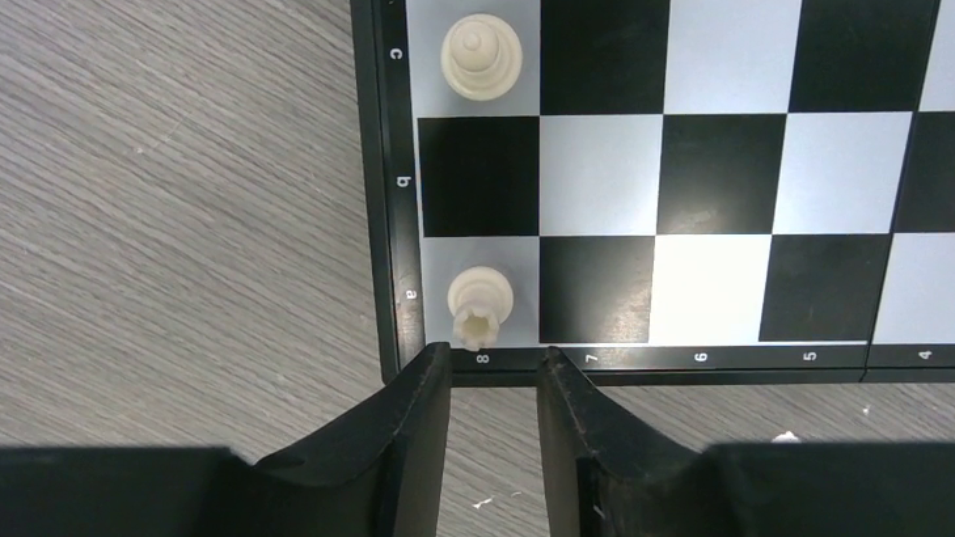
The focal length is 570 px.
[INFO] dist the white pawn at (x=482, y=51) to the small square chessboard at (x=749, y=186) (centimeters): 7.8
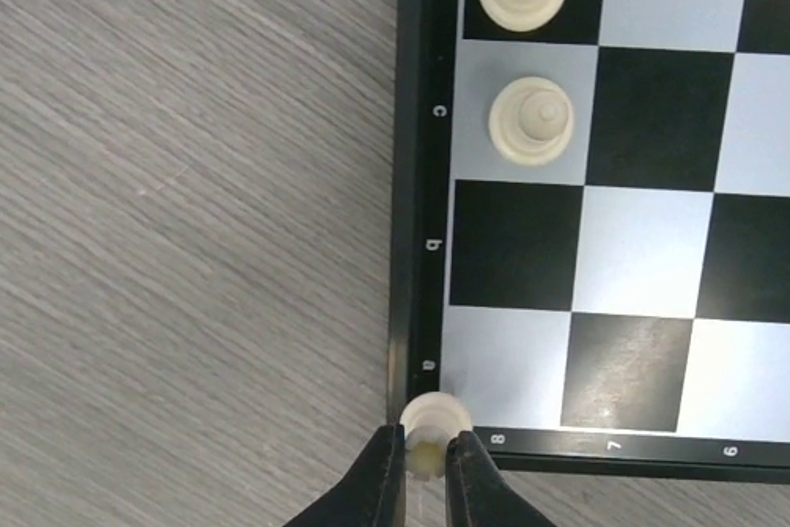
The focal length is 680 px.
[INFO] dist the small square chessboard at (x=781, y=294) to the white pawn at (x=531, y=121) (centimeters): 7.7
